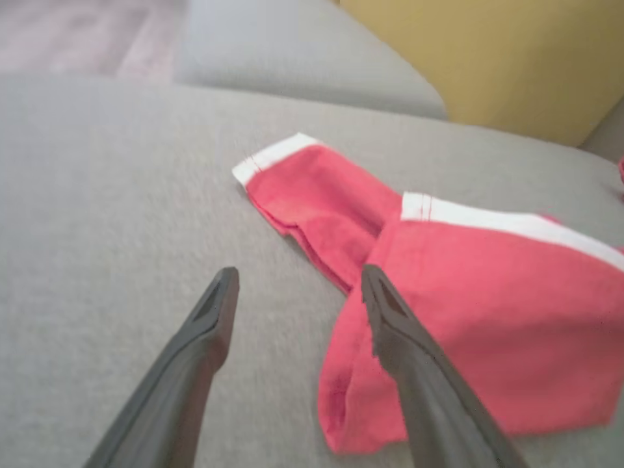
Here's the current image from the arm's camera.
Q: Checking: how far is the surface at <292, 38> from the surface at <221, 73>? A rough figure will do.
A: ~8in.
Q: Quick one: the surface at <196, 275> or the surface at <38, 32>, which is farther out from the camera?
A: The surface at <38, 32>.
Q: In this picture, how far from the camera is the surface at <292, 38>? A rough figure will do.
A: ~26in.
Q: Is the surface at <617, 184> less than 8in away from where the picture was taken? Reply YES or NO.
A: NO.
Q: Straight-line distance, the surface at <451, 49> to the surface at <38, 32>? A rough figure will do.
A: ~65in.
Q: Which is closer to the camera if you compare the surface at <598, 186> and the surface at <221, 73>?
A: The surface at <598, 186>.
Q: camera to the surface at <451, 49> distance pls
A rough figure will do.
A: ~30in.
